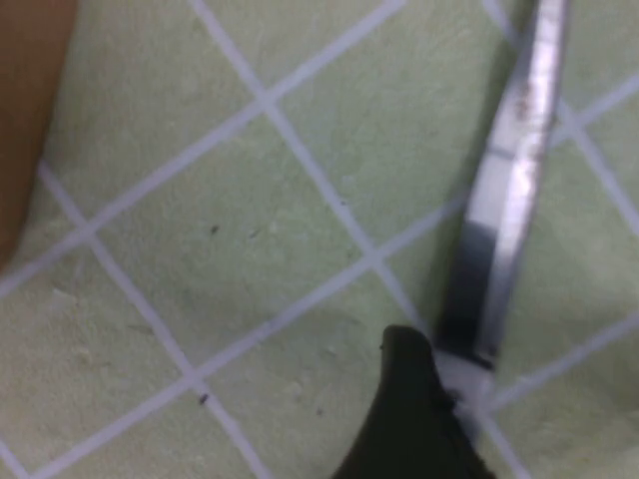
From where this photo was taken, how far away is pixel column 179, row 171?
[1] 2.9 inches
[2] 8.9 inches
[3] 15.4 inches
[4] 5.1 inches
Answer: [4] 5.1 inches
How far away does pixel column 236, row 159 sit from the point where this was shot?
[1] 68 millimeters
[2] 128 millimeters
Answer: [2] 128 millimeters
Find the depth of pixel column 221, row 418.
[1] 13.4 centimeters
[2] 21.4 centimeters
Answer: [1] 13.4 centimeters
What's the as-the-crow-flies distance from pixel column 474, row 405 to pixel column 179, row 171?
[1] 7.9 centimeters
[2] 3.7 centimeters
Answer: [1] 7.9 centimeters
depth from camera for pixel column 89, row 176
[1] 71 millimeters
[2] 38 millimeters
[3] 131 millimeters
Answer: [3] 131 millimeters
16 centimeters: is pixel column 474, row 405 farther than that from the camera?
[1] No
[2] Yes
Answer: [1] No
